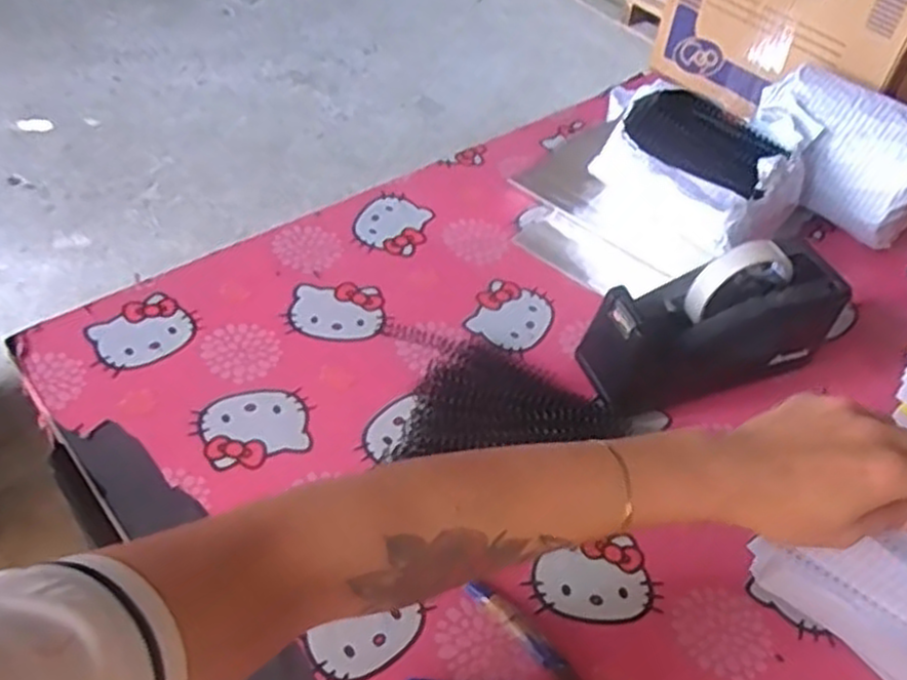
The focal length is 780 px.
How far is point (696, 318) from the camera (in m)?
0.588
